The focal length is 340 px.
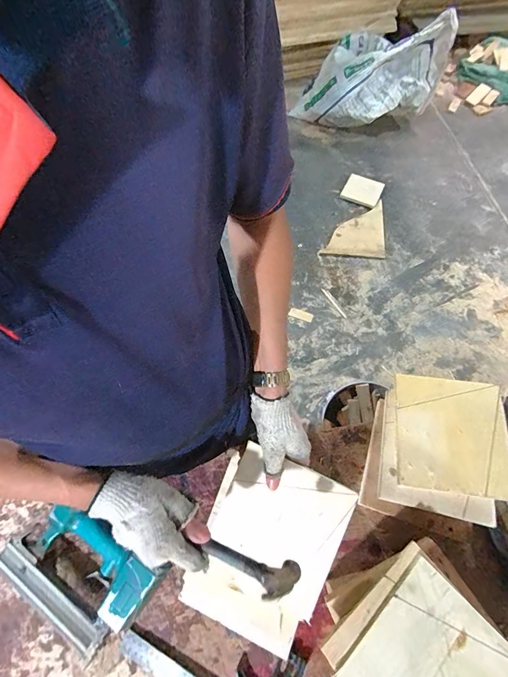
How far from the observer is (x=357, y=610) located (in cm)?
44.0

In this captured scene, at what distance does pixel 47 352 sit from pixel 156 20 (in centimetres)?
21.1

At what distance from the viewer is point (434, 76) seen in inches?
70.09

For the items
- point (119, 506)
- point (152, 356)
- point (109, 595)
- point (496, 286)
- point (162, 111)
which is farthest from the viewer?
point (496, 286)

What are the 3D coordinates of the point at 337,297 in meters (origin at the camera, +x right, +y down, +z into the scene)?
(0.393, -0.192, 1.571)

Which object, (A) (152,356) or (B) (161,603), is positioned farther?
(B) (161,603)

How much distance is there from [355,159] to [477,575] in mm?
1958

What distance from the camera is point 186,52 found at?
192mm

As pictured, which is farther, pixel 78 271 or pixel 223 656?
pixel 223 656

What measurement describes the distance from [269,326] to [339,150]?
72.89 inches

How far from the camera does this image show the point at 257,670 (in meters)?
0.464

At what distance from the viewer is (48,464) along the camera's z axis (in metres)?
0.389

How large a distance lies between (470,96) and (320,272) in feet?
5.393

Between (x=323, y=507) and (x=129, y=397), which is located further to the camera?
(x=323, y=507)

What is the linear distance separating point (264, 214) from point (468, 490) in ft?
1.638

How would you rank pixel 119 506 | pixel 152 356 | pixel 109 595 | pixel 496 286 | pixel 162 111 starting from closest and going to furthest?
pixel 162 111 → pixel 152 356 → pixel 119 506 → pixel 109 595 → pixel 496 286

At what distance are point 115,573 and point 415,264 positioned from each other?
5.358ft

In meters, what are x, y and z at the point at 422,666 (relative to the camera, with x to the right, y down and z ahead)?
(0.201, 0.392, 0.401)

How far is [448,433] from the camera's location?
0.538 metres

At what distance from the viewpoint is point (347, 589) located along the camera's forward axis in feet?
1.545

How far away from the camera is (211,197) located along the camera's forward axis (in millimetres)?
277

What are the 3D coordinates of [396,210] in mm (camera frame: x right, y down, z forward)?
(723, -651, 1708)

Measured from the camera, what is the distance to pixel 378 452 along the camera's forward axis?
1.836 feet
